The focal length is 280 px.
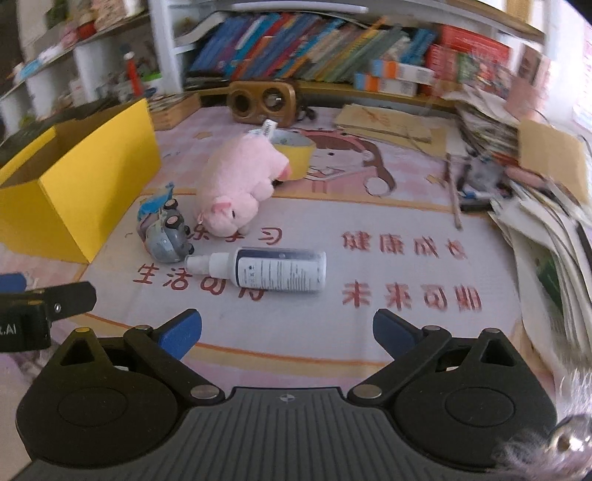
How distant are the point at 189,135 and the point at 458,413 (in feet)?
1.816

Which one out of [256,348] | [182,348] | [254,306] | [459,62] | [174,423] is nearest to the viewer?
[174,423]

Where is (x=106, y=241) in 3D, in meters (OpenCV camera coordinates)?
(-0.216, -0.006, 0.283)

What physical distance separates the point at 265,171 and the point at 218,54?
564 millimetres

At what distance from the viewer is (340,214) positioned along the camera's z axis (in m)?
0.298

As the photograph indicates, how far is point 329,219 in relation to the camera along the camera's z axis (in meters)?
0.294

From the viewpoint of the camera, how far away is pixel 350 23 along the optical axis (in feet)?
1.582

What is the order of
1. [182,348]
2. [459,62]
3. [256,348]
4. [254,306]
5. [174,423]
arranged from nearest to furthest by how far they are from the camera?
[174,423]
[182,348]
[256,348]
[254,306]
[459,62]

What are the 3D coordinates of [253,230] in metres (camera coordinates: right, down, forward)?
(-0.034, -0.016, 0.285)

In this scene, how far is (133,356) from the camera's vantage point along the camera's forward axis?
7.2 cm

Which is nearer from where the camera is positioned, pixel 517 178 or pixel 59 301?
pixel 59 301

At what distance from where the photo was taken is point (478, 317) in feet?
0.647

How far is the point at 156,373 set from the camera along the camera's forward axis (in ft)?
0.201

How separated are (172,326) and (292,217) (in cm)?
21.3

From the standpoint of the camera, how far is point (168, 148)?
44.7 centimetres

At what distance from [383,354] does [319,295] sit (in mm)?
73

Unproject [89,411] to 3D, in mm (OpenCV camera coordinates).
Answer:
(-43, 36, 41)

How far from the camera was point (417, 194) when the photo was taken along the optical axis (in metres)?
0.322

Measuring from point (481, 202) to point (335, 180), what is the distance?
0.205 meters

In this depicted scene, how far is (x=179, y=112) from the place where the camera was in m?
0.533

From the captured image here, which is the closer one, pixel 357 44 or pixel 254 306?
pixel 254 306

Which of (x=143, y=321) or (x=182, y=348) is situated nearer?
(x=182, y=348)

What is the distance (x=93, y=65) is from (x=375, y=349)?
1.131 m
